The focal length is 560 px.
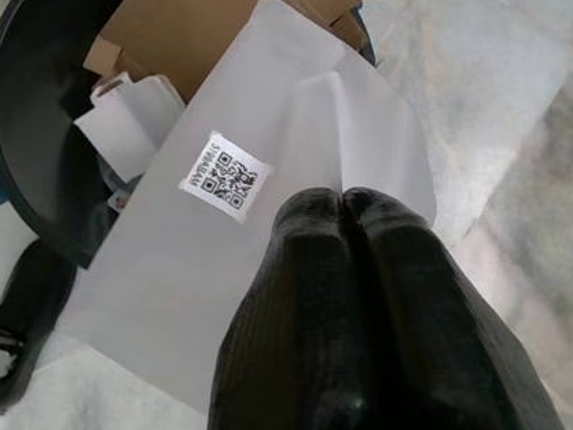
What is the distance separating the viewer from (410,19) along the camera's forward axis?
71.8 centimetres

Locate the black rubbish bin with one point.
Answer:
(37, 62)

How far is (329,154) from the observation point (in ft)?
0.460

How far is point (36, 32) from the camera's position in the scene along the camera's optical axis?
40.7 cm

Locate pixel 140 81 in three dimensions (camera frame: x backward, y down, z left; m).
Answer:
(-0.506, -0.126, 0.138)

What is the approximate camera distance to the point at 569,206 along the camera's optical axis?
2.369 ft

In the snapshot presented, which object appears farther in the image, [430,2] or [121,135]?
[430,2]

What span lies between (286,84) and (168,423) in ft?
1.928

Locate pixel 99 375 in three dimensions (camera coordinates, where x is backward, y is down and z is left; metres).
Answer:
(-0.640, 0.182, 0.214)

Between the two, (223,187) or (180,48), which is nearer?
(223,187)

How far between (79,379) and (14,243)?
0.576ft

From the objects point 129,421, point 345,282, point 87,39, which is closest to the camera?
point 345,282

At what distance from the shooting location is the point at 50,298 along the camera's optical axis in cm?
60.2

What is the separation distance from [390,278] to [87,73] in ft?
1.647

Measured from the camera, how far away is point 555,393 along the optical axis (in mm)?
703

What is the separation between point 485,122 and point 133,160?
0.447 metres

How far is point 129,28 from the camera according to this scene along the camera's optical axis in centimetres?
46.5

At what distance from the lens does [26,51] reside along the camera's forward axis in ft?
1.333
